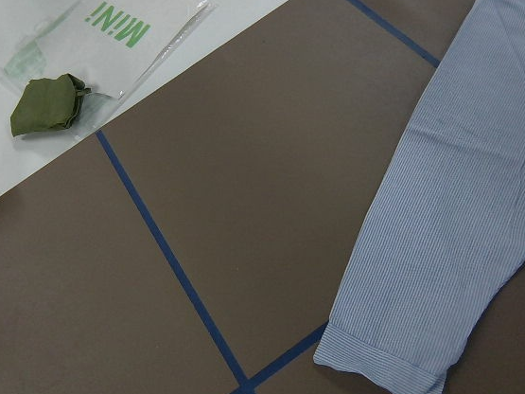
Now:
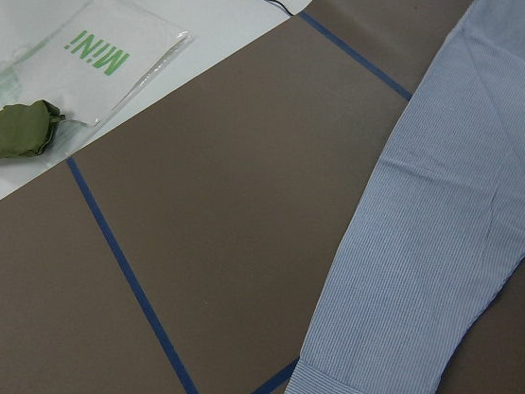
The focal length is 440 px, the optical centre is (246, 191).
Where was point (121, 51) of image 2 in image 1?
[142, 22]
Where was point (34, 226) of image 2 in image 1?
[68, 198]
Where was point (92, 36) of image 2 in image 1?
[112, 7]
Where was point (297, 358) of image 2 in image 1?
[326, 322]
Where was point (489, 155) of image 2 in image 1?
[519, 122]
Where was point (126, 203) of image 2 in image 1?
[155, 174]
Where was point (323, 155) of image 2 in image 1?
[350, 125]
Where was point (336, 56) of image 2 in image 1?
[362, 22]
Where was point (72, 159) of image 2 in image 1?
[101, 132]
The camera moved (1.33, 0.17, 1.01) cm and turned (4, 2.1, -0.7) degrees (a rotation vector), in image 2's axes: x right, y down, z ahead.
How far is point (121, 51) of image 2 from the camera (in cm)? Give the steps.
Match in image 1: (142, 22)
Lens distortion: small
Without the rotation = (142, 22) rotated by (-4, -2.1, 0.7) degrees = (129, 54)
Parallax in x = 129 - 121 = 8 px, too small to triangulate
Estimated depth ≈ 85.5 cm
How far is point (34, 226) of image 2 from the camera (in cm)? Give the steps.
Match in image 1: (68, 198)
Lens distortion: small
Without the rotation = (68, 198) rotated by (-4, -2.1, 0.7) degrees = (48, 227)
Parallax in x = 48 - 34 = 14 px
Pixels from centre = 48 - 246 = -198 px
Depth = (focal length · move right - pixels from centre · move ahead) / parallax = (440 · 1.33 - (-198) · 1.01) / 14 = (585.2 - (-199.98)) / 14 = 785.18 / 14 = 56.1 cm
